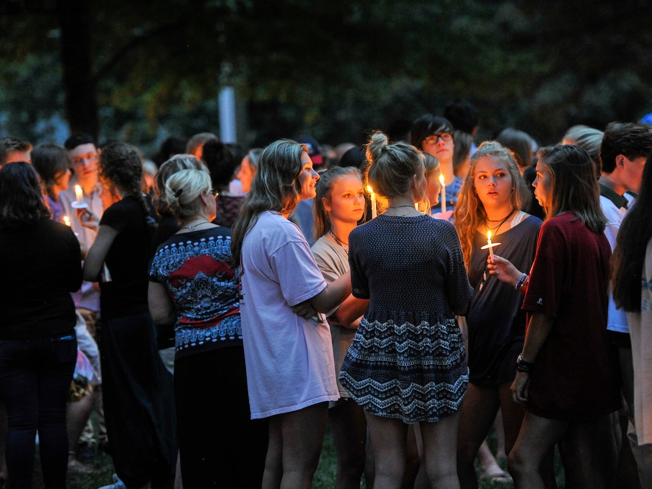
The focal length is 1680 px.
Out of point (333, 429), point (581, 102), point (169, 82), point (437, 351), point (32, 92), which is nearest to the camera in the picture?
point (437, 351)

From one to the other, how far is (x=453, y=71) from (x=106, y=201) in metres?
15.6

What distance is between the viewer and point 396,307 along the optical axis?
7.87 m

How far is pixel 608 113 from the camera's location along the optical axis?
4547cm

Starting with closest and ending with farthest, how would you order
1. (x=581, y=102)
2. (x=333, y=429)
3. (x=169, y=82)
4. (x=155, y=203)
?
(x=333, y=429) < (x=155, y=203) < (x=169, y=82) < (x=581, y=102)

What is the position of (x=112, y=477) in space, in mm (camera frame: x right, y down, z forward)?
(-1628, 1778, 12773)

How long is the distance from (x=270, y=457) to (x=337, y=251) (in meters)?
1.25

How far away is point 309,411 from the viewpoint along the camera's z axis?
843cm

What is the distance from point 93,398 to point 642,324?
677 cm

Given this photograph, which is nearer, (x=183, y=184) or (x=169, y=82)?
(x=183, y=184)

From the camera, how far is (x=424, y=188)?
817cm

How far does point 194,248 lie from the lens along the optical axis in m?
9.45

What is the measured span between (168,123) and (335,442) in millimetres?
49650

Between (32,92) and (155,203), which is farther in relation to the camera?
(32,92)

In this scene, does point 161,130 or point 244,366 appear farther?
point 161,130

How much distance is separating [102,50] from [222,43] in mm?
3383

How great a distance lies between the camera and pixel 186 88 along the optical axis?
29.1 meters

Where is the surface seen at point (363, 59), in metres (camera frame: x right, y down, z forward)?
(0.60, -2.96, 26.86)

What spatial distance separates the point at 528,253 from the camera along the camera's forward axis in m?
9.21

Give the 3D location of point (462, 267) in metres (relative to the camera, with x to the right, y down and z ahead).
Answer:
(0.65, 0.11, 7.93)

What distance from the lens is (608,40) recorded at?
118ft

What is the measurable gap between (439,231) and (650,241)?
1.07m

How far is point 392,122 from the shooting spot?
1700 centimetres
